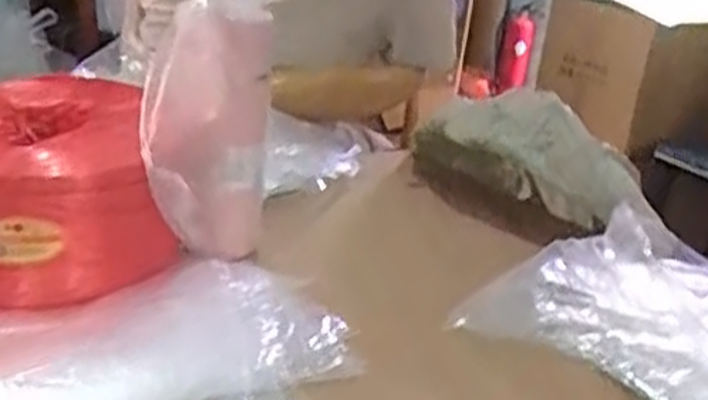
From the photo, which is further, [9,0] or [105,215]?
[9,0]

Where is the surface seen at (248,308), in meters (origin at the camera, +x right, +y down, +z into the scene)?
(-0.086, 0.088, 0.760)

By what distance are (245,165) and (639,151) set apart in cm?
176.4

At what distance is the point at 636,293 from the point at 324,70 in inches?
22.78

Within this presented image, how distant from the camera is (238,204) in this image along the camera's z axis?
2.810 feet

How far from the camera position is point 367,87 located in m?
1.377

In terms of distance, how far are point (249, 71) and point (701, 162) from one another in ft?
5.845

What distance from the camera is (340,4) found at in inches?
48.37

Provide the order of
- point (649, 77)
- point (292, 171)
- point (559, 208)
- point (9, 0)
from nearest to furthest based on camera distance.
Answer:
point (292, 171) < point (559, 208) < point (9, 0) < point (649, 77)

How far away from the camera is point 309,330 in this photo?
2.676ft

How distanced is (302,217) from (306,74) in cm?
27.3

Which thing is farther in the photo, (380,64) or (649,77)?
(649,77)

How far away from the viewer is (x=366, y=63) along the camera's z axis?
1.341 metres

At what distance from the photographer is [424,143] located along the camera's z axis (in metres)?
1.221

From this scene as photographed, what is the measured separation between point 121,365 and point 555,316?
368mm

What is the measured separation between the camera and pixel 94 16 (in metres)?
2.231

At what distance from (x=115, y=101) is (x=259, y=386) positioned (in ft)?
1.011

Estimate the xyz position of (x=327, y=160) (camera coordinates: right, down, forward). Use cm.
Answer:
(-3.0, -4.5, 104.6)

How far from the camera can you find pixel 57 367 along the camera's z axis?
2.115ft

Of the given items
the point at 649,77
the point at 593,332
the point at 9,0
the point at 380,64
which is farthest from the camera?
the point at 649,77

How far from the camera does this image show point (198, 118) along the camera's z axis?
808mm

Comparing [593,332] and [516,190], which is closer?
[593,332]

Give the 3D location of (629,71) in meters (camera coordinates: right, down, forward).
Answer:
(0.763, -0.355, 2.601)
